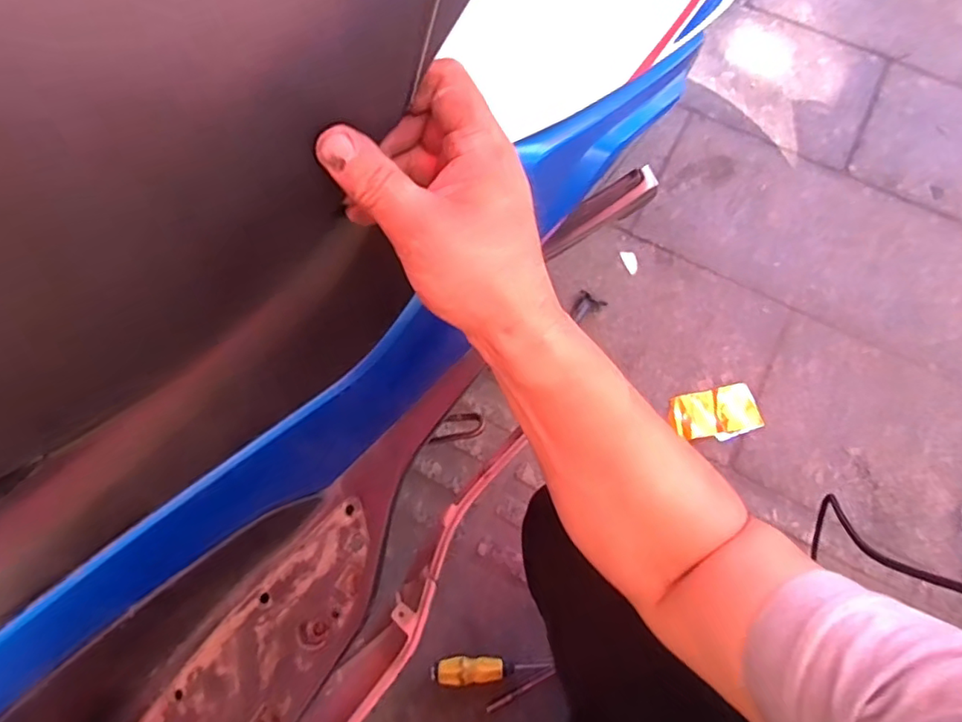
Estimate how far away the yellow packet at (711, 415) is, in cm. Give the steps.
Opposite edges: (671, 424), (758, 406)
Real size: about 14.1 cm
Apparent size = sqrt((758 - 671)^2 + (424 - 406)^2) = 89 px
Focal length: about 580 px
Depth = focal length * real size / apparent size = 580 * 14.1 / 89 = 91.9 cm
